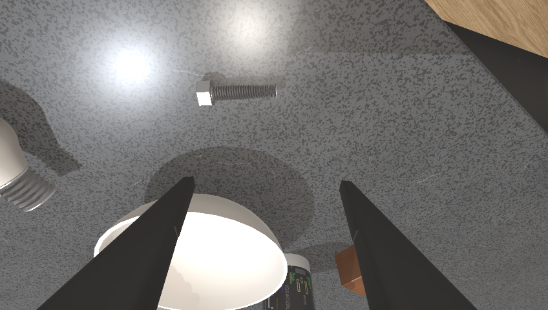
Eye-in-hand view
The distance from the camera to pixel 472,278 is 353 millimetres.
The distance from the camera to the block at 349,270 is 283 millimetres.
The distance from the camera to the bowl at 216,256 is 289 millimetres.
The distance from the camera to the bolt at 231,92 is 171 millimetres.
